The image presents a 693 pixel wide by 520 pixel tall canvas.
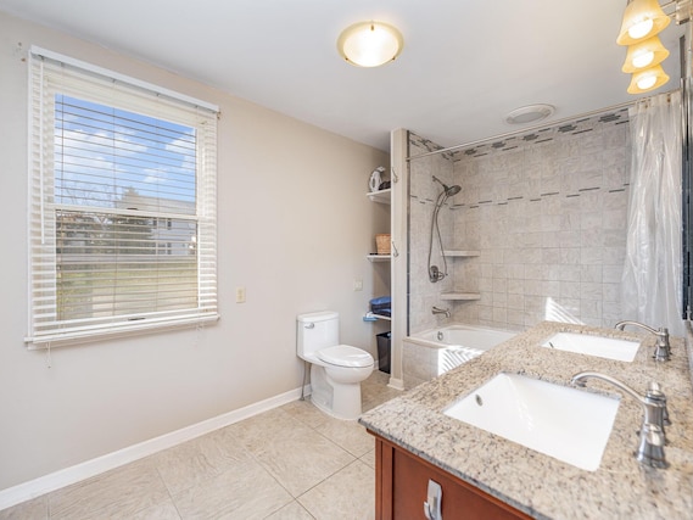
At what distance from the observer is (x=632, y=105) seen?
72.5 inches

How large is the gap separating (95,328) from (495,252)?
336 cm

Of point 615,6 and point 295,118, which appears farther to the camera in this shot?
point 295,118

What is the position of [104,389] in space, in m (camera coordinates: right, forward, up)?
(-1.39, 1.76, -0.75)

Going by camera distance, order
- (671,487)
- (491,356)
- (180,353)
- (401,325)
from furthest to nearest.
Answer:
1. (401,325)
2. (180,353)
3. (491,356)
4. (671,487)

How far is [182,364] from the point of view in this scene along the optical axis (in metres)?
2.04

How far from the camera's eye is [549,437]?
99 cm

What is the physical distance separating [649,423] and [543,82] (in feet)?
7.21

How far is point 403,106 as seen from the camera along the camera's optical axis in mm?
2400

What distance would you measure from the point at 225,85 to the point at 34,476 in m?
2.52

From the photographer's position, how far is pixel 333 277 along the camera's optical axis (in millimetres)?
2920

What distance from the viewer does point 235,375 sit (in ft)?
7.47

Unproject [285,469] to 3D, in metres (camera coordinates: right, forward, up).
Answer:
(-0.35, 1.77, -1.23)

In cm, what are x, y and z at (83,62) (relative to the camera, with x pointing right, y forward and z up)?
(-143, 167, 107)

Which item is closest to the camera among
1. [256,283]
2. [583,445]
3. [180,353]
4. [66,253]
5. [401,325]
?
[583,445]

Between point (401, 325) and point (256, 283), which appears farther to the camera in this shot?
point (401, 325)

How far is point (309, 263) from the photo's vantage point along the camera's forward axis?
108 inches

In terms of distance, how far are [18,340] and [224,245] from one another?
113 cm

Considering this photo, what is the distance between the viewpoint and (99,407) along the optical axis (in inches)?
68.8

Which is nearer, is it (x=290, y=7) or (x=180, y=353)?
(x=290, y=7)

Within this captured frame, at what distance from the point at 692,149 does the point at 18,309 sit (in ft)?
10.7

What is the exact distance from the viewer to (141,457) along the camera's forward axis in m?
1.86

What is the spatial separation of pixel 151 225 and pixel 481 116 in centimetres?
268
